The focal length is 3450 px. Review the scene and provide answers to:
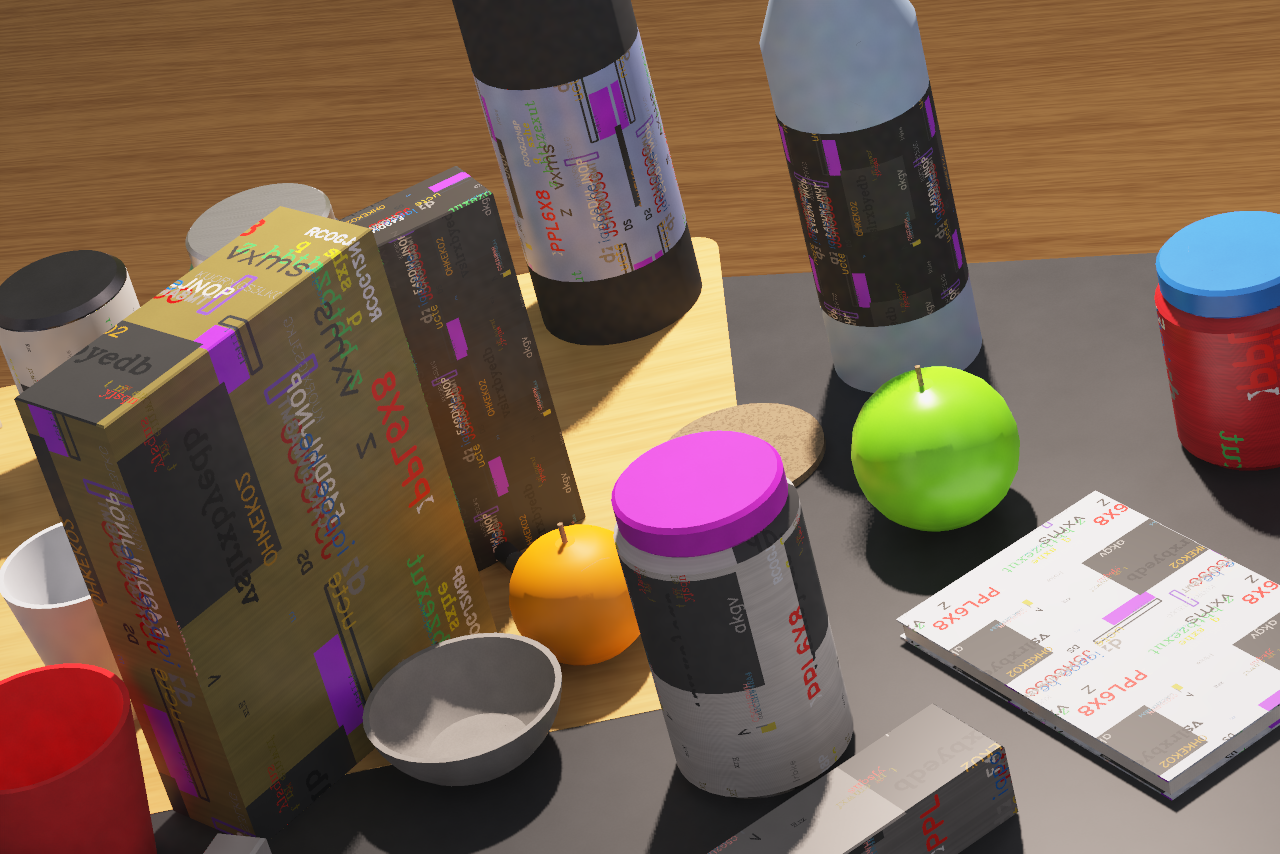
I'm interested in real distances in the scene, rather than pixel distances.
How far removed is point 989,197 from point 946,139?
13.4 centimetres

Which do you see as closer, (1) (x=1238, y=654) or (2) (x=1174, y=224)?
(1) (x=1238, y=654)

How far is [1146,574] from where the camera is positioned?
1.531 metres

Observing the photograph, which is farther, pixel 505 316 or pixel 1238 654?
pixel 505 316

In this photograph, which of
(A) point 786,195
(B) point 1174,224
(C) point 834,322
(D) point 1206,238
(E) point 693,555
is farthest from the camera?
(A) point 786,195

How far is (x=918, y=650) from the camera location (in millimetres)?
1540

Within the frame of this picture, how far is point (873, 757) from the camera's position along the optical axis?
142.6cm

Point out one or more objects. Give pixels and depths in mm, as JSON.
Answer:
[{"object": "bowl", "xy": [465, 708], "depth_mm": 1569}, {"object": "box", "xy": [258, 514], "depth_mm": 1482}]

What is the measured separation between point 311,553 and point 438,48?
2382mm

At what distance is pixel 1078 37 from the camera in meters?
3.526

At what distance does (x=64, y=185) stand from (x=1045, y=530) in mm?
2362

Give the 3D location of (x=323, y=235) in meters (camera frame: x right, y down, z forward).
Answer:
(-0.138, -0.083, 1.501)

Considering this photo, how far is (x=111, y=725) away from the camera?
1.533 meters

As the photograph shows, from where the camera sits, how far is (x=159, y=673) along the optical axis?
149.7 centimetres

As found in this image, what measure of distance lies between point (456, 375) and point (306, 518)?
0.143m

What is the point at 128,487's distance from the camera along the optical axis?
142.3cm

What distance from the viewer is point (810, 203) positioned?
1674mm

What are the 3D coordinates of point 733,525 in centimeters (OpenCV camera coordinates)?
(3.8, 4.0, 140.1)
